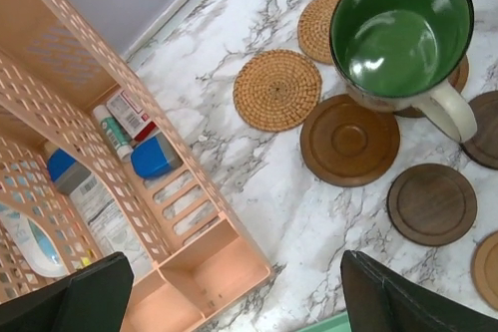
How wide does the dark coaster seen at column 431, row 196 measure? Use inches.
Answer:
4 inches
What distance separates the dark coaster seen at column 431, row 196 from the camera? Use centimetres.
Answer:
41 centimetres
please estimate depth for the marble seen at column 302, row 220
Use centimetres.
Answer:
44 centimetres
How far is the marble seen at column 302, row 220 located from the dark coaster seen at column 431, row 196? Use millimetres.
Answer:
139 millimetres
